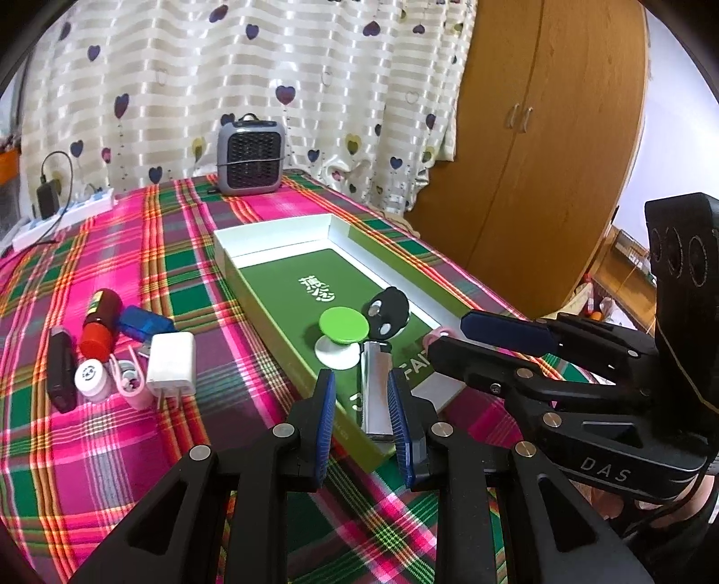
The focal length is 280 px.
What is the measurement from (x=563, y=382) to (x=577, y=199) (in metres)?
0.85

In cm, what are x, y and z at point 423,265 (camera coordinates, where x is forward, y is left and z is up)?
(33.6, -8.1, 5.0)

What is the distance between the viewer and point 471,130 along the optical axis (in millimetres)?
805

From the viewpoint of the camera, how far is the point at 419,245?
1.244 ft

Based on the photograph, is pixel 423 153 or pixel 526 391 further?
pixel 423 153

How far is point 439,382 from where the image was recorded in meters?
0.20

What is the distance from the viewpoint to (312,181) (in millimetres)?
562

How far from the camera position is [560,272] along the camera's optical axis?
2.349ft

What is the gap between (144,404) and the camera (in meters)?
0.13

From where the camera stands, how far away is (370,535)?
107mm

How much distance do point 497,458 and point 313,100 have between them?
0.89 m

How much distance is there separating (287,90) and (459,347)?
83.5cm

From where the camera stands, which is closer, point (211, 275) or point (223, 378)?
point (223, 378)

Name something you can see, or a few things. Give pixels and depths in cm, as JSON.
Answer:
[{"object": "silver lighter", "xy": [376, 395], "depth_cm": 16.9}, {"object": "green tray", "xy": [269, 234], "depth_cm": 27.9}, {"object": "green disc", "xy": [343, 321], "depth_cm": 18.5}]

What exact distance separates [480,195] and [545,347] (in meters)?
0.92

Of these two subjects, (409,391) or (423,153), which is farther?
(423,153)

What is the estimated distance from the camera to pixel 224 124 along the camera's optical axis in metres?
0.54

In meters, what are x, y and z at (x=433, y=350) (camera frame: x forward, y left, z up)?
(0.128, -0.036, -0.021)
